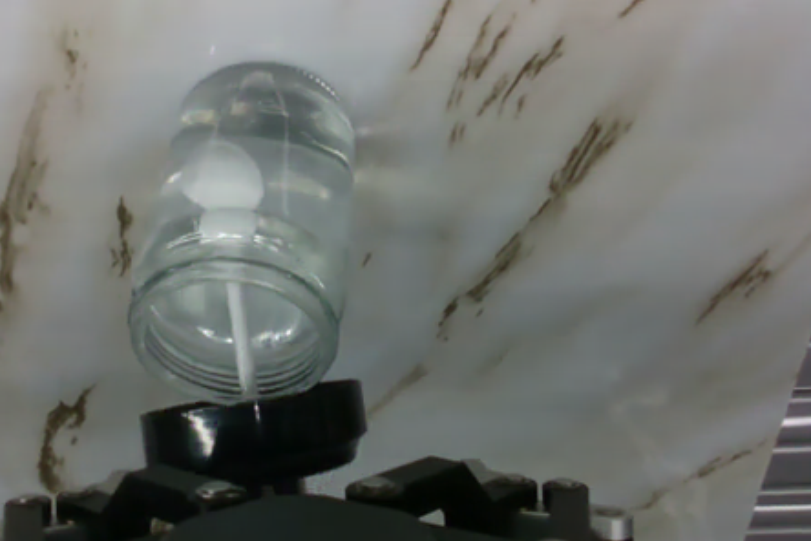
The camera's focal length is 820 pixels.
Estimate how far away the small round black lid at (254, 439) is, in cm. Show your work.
Physical span ~ 6.0 cm
Edge pixels: (147, 457), (366, 422)
Apparent span = sqrt((366 - 147)**2 + (457 - 422)**2) = 222 px
Depth = focal length * physical span / apparent span = 820 * 6.0 / 222 = 22.2 cm
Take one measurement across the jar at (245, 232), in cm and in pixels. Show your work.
Physical span ~ 5.9 cm
Edge pixels: (151, 224), (347, 241)
Apparent span = sqrt((347 - 151)**2 + (241 - 224)**2) = 197 px
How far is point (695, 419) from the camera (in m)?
0.399
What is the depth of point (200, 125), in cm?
28.5
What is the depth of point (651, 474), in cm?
43.2
